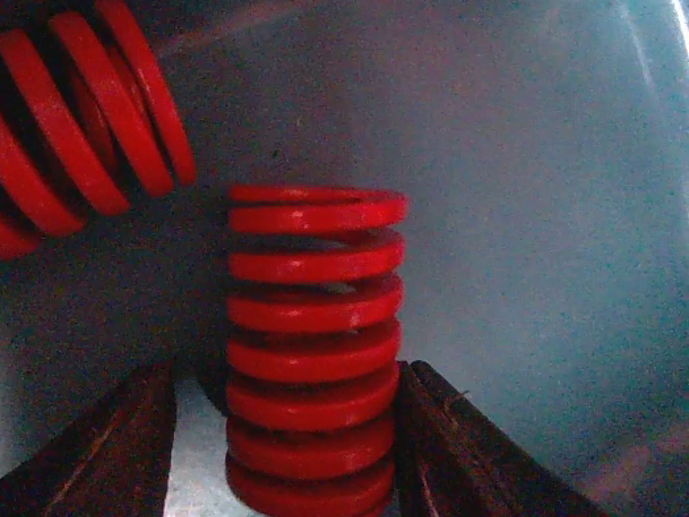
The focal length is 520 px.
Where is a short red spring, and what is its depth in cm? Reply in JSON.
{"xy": [314, 319], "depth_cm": 7.5}
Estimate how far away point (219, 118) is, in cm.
9.6
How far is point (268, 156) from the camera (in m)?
0.10
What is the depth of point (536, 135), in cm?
11.6
